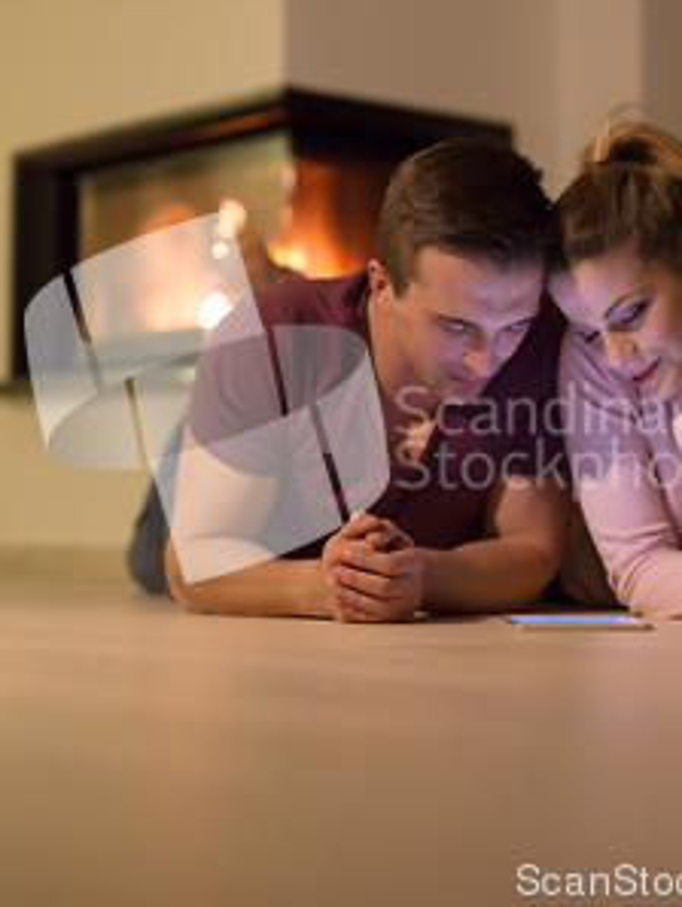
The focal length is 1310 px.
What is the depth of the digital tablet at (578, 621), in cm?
143.8
